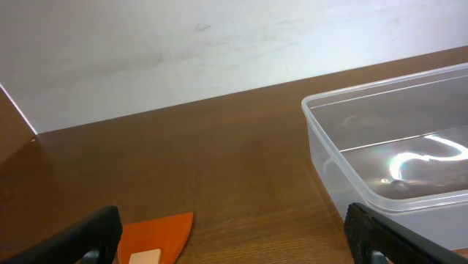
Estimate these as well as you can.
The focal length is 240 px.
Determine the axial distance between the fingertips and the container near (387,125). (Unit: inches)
roughly 9.3 in
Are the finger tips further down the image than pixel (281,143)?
yes
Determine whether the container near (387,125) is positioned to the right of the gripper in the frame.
yes
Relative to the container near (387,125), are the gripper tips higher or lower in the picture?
lower
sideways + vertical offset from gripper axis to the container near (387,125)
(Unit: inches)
8.6 in right, 2.6 in down
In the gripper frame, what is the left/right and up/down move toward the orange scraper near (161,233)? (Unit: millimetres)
88 mm left, 163 mm down
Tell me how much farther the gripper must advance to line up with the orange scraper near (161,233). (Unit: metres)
roughly 0.132 m
